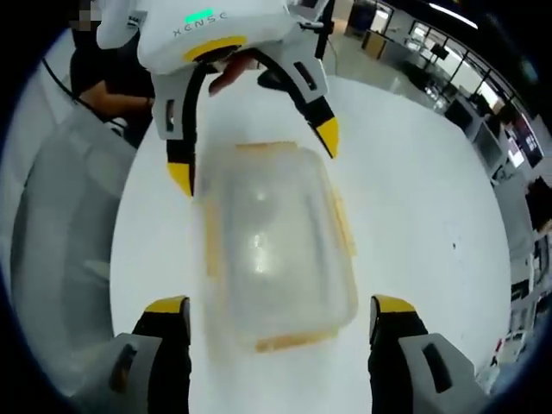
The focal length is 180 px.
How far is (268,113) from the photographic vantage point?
30.0cm

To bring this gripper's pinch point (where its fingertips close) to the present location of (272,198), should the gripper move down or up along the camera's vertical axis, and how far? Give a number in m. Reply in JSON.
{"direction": "up", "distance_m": 0.072}

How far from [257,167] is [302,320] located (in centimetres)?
20.4

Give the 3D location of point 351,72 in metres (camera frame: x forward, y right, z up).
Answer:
(1.948, 1.067, 2.068)

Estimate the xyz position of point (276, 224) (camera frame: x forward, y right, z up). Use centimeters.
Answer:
(21.9, -0.3, -1.5)

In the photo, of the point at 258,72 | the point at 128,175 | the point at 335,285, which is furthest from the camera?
the point at 258,72

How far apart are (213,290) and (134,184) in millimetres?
212

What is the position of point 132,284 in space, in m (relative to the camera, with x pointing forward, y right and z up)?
(0.169, -0.194, -0.096)

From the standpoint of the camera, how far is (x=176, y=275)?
18.4 cm

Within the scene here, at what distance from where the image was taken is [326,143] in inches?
6.05

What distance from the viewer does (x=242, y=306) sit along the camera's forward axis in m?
0.179

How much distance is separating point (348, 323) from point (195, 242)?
210mm

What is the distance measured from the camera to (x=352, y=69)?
2.013 metres

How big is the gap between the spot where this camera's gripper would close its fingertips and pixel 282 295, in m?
0.071

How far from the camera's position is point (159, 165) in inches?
9.46

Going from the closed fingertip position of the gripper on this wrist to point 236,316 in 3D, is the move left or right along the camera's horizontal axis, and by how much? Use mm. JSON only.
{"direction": "left", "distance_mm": 58}

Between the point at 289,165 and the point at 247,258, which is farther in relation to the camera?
the point at 289,165

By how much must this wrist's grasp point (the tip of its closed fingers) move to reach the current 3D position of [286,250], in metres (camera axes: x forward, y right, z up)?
(0.080, -0.002, 0.011)

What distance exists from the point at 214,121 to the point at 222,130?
34 millimetres

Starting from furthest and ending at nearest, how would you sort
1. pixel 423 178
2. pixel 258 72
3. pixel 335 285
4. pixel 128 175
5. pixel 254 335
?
1. pixel 258 72
2. pixel 423 178
3. pixel 128 175
4. pixel 335 285
5. pixel 254 335

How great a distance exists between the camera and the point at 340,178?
0.256 meters

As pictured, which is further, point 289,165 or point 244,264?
point 289,165

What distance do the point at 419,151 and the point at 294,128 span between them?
11.97 inches

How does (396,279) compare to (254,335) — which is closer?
(254,335)

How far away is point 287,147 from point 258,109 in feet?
0.374

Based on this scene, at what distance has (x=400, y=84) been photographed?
217.5 centimetres

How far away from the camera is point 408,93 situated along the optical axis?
206.9cm
